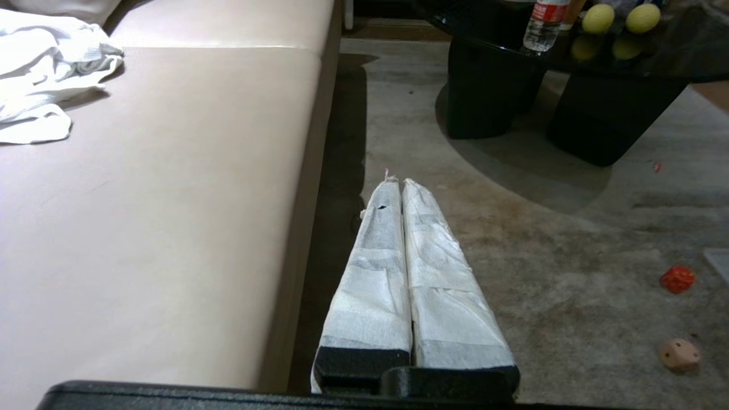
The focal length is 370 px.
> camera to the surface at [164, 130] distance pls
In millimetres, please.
545mm
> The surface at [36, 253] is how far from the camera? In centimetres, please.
38.7cm
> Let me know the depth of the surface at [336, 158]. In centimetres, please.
123.0cm
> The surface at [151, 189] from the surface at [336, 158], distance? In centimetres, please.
80.7cm
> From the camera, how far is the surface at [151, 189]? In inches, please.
18.0in
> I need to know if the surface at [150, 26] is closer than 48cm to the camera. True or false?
false
